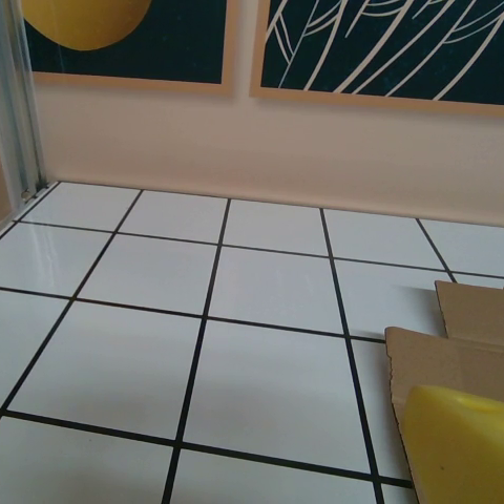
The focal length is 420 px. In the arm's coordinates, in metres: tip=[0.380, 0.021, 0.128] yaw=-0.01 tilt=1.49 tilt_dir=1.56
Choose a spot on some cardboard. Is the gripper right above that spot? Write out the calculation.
Cardboard: pixel (482, 357)
Where the gripper would land: below the image
Gap right in the image ≈ 0.188 m
Gap up in the image ≈ 0.129 m
Image right, in the arm's axes = (cos(yaw), sin(yaw)) = (cos(-0.01), sin(-0.01)) = (1.000, -0.010)
Image up, in the arm's axes = (-sin(yaw), cos(yaw)) = (0.010, 1.000)
Move = gap right * image right + gap up * image up = 0.188 * (1.000, -0.010) + 0.129 * (0.010, 1.000) = (0.189, 0.127) m
New position = tip + move = (0.380, 0.021) + (0.189, 0.127) = (0.569, 0.148) m
Distance to move = sqrt(0.189^2 + 0.127^2) = 0.228 m
Lined up (within 0.02 m)? 0.228 >= 0.02, so no
